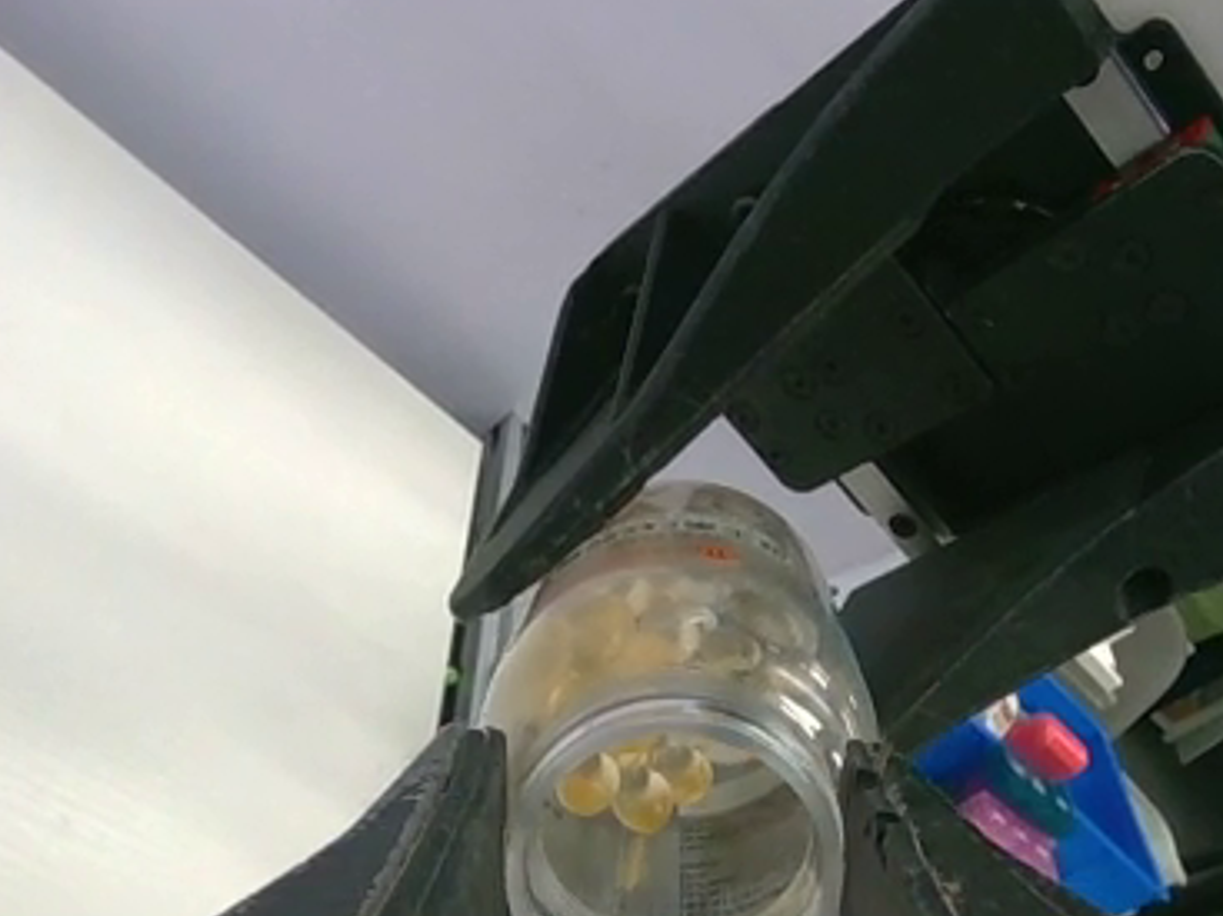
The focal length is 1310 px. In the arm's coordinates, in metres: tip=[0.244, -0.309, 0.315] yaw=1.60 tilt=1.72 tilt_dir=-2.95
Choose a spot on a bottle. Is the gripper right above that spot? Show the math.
Bottle: pixel (681, 701)
Going straight down, the gripper lands at: (673, 760)
Offset right in the picture ≈ -0.009 m
Offset up in the picture ≈ -0.005 m (measured parallel to the ground, though from here the point appears above the landing spot)
Picture right, in the arm's axes = (cos(yaw), sin(yaw)) = (cos(1.60), sin(1.60)) = (-0.029, 1.000)
Picture up, in the arm's axes = (-sin(yaw), cos(yaw)) = (-1.000, -0.029)
Move = offset right × picture right + offset up × picture up = -0.009 × (-0.029, 1.000) + (-0.005) × (-1.000, -0.029) = (0.005, -0.009) m
New position = tip + move = (0.244, -0.309) + (0.005, -0.009) = (0.249, -0.318) m
Length of the move = √(0.005² + (-0.009)²) = 0.010 m
Lined up (within 0.02 m)? 0.010 < 0.02, so yes
